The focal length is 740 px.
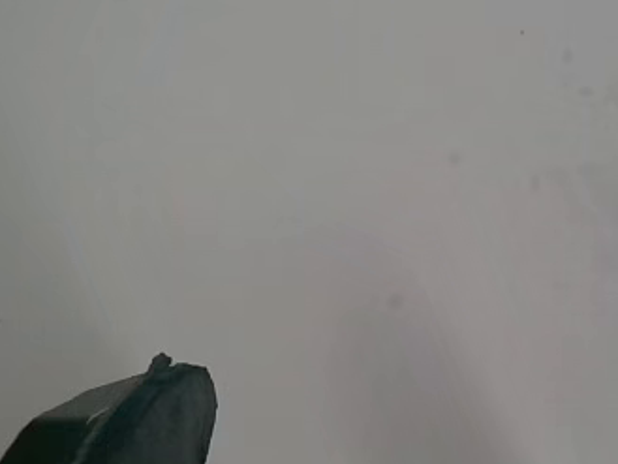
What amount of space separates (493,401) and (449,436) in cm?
1.1

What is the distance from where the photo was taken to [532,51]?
0.18m

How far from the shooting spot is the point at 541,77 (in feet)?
0.59

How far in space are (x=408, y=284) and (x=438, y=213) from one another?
1.9 cm

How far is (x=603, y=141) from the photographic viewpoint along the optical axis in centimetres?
17.4

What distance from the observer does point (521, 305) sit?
0.15 meters

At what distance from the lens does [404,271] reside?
149 mm

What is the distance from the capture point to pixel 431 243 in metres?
0.15

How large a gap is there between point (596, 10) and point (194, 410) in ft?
0.51

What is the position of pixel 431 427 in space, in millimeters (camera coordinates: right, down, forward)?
(23, 37, 134)

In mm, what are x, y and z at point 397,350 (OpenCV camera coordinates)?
(17, 23, 141)

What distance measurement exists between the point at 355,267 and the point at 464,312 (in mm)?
24

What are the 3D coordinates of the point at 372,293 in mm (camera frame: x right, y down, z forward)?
(13, 12, 146)

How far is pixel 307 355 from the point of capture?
13.8 centimetres

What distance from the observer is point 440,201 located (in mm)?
158

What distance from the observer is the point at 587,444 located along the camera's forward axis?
13.4cm
